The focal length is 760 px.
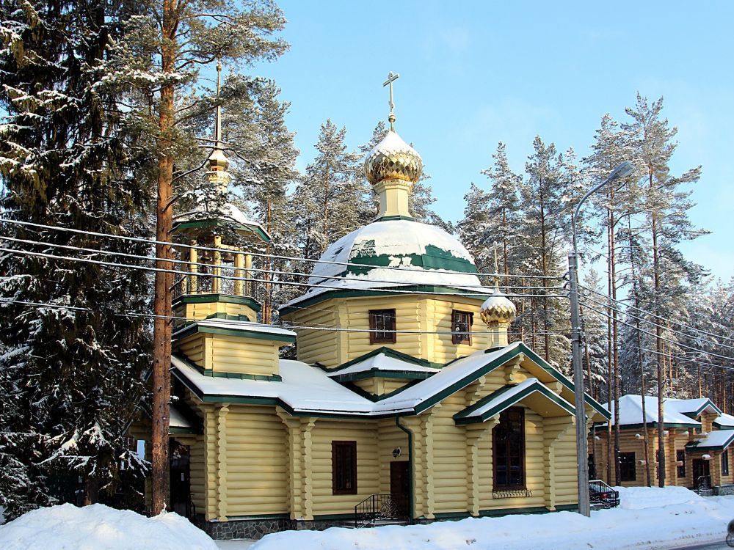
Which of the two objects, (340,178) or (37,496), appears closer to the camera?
(37,496)

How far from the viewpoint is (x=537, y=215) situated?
119 feet

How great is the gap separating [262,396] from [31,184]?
7418mm

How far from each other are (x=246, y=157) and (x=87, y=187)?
381cm

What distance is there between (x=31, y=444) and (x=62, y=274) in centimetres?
400

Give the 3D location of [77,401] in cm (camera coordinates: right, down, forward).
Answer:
(-640, 280, 1678)

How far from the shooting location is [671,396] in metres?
53.1

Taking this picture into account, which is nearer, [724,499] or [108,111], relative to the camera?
[108,111]

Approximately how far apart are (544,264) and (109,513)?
26266 mm

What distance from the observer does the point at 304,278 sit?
32.6 m

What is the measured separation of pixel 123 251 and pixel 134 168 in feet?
6.33

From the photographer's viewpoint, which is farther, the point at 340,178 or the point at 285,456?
the point at 340,178

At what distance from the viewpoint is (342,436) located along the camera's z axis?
20695 millimetres

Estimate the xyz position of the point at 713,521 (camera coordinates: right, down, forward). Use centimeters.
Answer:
(904, 644, 2013)

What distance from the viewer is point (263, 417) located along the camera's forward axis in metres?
19.8

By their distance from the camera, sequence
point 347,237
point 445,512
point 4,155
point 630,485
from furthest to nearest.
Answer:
point 630,485
point 347,237
point 445,512
point 4,155

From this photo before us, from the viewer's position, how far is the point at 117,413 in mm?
17108

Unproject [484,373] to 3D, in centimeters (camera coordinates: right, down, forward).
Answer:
(311, 262, 2034)

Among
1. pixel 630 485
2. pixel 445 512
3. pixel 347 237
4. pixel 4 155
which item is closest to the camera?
pixel 4 155

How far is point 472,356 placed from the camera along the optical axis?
2260cm

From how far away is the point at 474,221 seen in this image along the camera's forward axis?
141ft

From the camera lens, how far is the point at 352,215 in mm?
37618

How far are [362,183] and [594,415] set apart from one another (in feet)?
74.4
